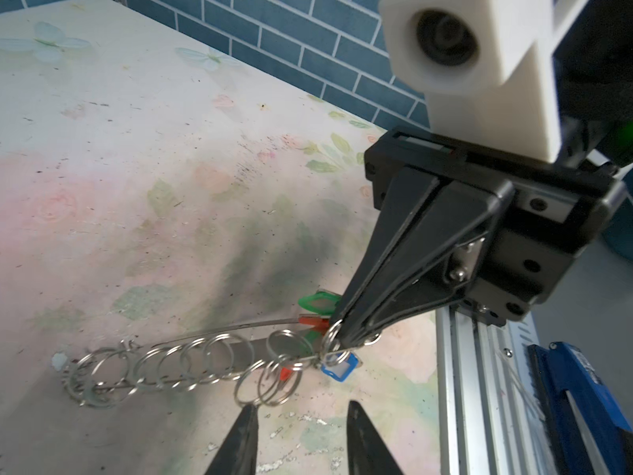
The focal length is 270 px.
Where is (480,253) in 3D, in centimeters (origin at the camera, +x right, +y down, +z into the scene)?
(6.5, 0.7, 11.1)

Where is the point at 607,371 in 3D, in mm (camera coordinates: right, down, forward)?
(367, 158, 349)

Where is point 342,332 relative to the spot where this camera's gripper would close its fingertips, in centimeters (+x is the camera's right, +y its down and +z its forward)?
(1.7, -2.1, 2.0)

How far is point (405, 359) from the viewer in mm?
266

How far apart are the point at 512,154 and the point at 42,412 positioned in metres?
0.29

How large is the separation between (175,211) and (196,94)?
0.769ft

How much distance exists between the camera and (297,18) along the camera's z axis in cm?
53.4

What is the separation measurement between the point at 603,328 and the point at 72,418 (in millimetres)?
616

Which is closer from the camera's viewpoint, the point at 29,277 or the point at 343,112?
the point at 29,277

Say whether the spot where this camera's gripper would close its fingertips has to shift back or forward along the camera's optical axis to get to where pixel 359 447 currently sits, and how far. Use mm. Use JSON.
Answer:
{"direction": "back", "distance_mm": 21}

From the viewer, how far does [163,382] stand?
185 millimetres

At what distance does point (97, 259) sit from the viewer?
224 mm

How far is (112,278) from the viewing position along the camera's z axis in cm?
21.9

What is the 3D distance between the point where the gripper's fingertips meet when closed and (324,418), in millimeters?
143

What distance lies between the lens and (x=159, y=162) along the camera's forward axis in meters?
0.31

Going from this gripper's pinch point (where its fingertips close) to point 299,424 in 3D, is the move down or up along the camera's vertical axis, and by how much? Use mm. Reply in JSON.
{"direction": "down", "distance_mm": 79}

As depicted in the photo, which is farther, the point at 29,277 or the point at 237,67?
the point at 237,67

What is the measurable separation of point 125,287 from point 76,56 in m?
0.38

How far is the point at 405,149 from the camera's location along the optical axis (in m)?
0.12

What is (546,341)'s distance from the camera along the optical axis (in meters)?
0.35

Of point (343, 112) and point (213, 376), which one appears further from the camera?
point (343, 112)

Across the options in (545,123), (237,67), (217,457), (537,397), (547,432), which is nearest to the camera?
(217,457)

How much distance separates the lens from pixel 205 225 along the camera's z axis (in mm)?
281

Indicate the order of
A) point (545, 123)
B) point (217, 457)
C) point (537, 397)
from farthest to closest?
point (537, 397), point (545, 123), point (217, 457)

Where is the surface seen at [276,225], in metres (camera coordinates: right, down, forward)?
(-0.049, -0.011, 0.314)

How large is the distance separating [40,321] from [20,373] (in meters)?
0.04

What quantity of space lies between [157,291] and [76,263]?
72 mm
